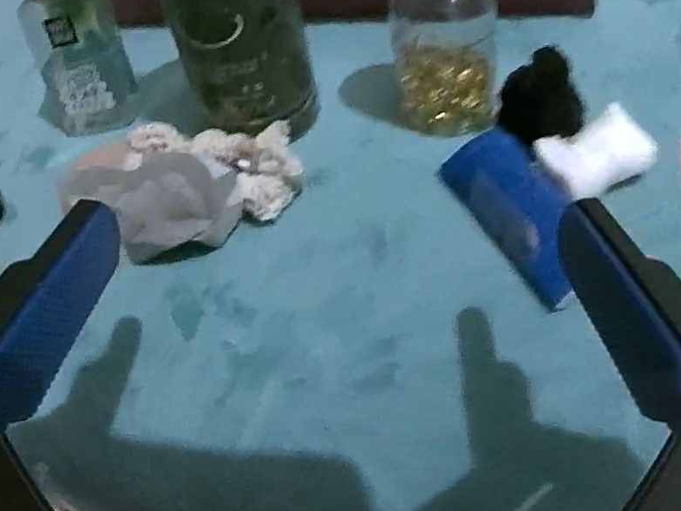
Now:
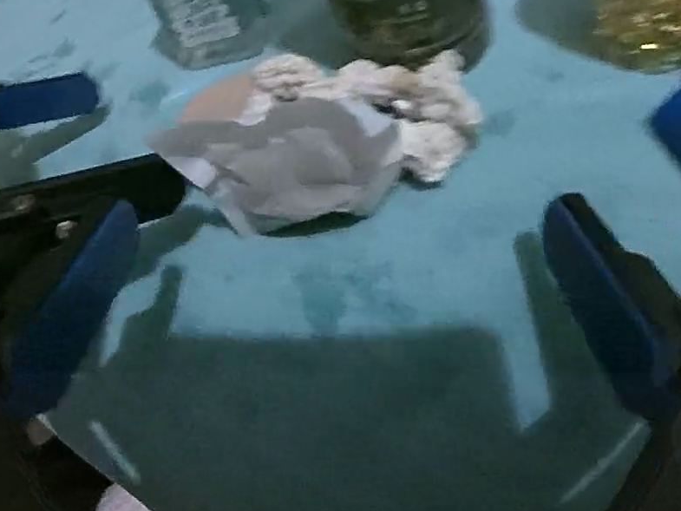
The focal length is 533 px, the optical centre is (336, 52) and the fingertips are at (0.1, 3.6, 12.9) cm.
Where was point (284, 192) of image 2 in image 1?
[154, 223]
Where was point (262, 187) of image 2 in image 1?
[138, 220]
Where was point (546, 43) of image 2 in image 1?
[363, 116]
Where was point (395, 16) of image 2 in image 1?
[238, 95]
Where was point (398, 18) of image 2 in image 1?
[241, 96]
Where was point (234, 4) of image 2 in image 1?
[111, 81]
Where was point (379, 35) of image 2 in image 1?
[227, 109]
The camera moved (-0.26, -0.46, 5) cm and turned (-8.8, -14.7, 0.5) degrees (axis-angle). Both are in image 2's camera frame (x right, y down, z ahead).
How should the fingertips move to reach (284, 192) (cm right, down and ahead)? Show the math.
In image 1: (154, 223)
Lens distortion: too large to triangulate
Depth: about 13.7 cm
Right of the camera = (x - centre x) * depth / focal length = (284 - 336) * 13.7 / 533 = -1.3 cm
Down from the camera = (y - centre y) * depth / focal length = (192 - 52) * 13.7 / 533 = 3.6 cm
From the fingertips = (right, down, depth) - fingertips = (-1.3, 3.6, 13.7) - (0.1, 3.6, 12.9) = (-1.4, 0.0, 0.8) cm
Between the fingers? maybe
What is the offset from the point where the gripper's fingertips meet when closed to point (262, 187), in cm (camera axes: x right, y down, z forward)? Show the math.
In image 1: (138, 220)
Lens distortion: too large to triangulate
Depth: about 13.6 cm
Right of the camera = (x - centre x) * depth / focal length = (262 - 336) * 13.6 / 533 = -1.9 cm
Down from the camera = (y - centre y) * depth / focal length = (187 - 52) * 13.6 / 533 = 3.4 cm
From the fingertips = (right, down, depth) - fingertips = (-1.9, 3.4, 13.6) - (0.1, 3.6, 12.9) = (-2.0, -0.2, 0.7) cm
Between the fingers? maybe
